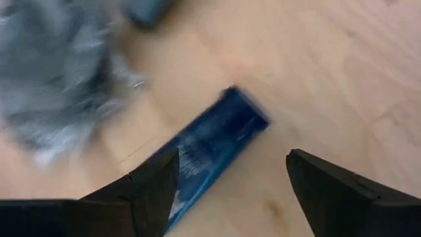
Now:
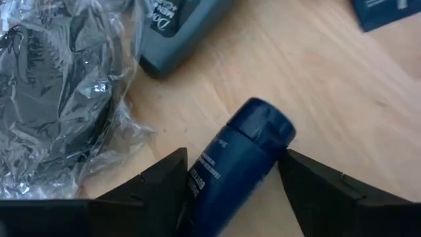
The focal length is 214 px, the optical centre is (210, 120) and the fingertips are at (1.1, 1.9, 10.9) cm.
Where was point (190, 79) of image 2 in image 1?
[176, 31]
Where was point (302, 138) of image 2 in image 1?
[279, 79]
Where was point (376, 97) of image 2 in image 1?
[346, 26]
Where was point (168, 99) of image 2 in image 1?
[158, 50]
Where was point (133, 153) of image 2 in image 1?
[133, 99]
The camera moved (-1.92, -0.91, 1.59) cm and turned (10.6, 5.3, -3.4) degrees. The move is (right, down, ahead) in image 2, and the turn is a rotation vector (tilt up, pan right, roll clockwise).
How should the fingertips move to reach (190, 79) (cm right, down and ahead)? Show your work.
Same point in image 1: (176, 31)
Lens distortion: small
With the camera's turn undone = (176, 31) rotated by (-10.6, -5.3, 3.4) degrees = (162, 71)
Shift in x = 162 − 190 = -28 px
Pixels from centre = 162 − 210 = -48 px
Depth = (focal length × move right − pixels from centre × move ahead) ÷ shift = (214 × (-1.92) − (-48) × 1.59) ÷ (-28) = (-410.88 − (-76.32)) ÷ (-28) = -334.56 ÷ (-28) = 11.9 cm
Right of the camera = (x − centre x) × depth ÷ focal length = (190 − 210) × 11.9 ÷ 214 = -1.1 cm
Down from the camera = (y − centre y) × depth ÷ focal length = (79 − 120) × 11.9 ÷ 214 = -2.3 cm
Offset = (right, down, depth) − fingertips = (-1.1, -2.3, 11.9) − (1.1, 1.9, 10.9) = (-2.2, -4.2, 1.0) cm
Is that point where the fingertips would close? no
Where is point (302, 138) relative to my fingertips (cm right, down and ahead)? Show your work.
Same point in image 1: (279, 79)
Lens distortion: small
With the camera's turn undone = (279, 79) rotated by (-10.6, -5.3, 3.4) degrees = (258, 123)
Shift in x = 258 − 302 = -44 px
Pixels from centre = 258 − 210 = 48 px
Depth = (focal length × move right − pixels from centre × move ahead) ÷ shift = (214 × (-1.92) − 48 × 1.59) ÷ (-44) = (-410.88 − 76.32) ÷ (-44) = -487.2 ÷ (-44) = 11.1 cm
Right of the camera = (x − centre x) × depth ÷ focal length = (302 − 210) × 11.1 ÷ 214 = 4.8 cm
Down from the camera = (y − centre y) × depth ÷ focal length = (138 − 120) × 11.1 ÷ 214 = 0.9 cm
Offset = (right, down, depth) − fingertips = (4.8, 0.9, 11.1) − (1.1, 1.9, 10.9) = (3.7, -1.0, 0.2) cm
Is that point where the fingertips would close? maybe
